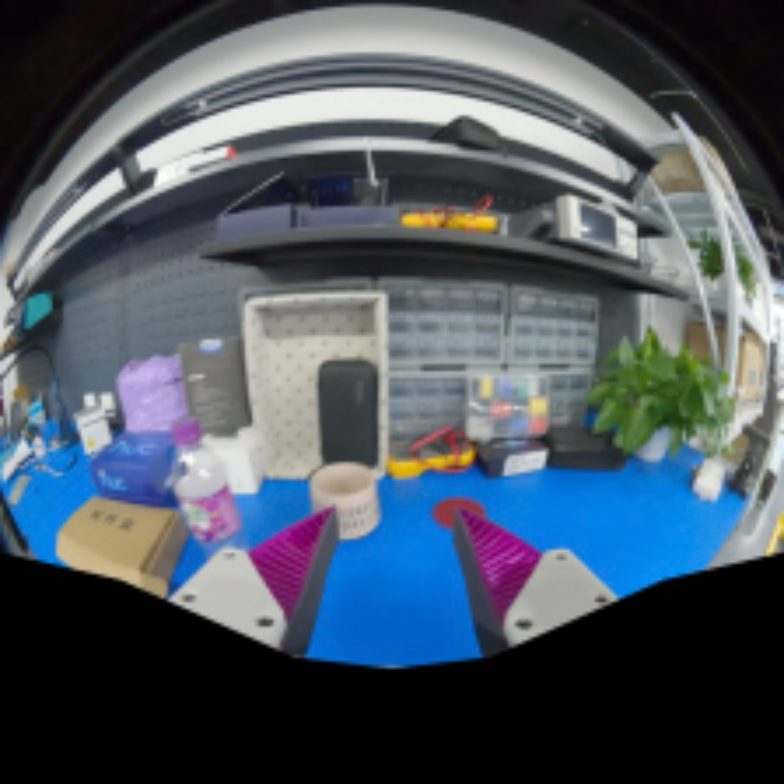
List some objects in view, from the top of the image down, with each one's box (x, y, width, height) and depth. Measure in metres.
clear plastic organizer: [378, 280, 130, 88]; 0.612 m
clear plastic organizer: [508, 287, 90, 77]; 0.636 m
dark gray box: [178, 336, 74, 102]; 0.531 m
purple bag: [116, 357, 73, 77]; 0.508 m
black case: [318, 360, 60, 106]; 0.533 m
clear plastic organizer: [466, 371, 84, 70]; 0.618 m
clear plastic organizer: [388, 371, 81, 73]; 0.658 m
plastic bottle: [172, 420, 76, 133]; 0.233 m
black case: [546, 427, 80, 42]; 0.554 m
beige cup: [308, 462, 74, 77]; 0.473 m
red round coaster: [434, 497, 52, 31]; 0.476 m

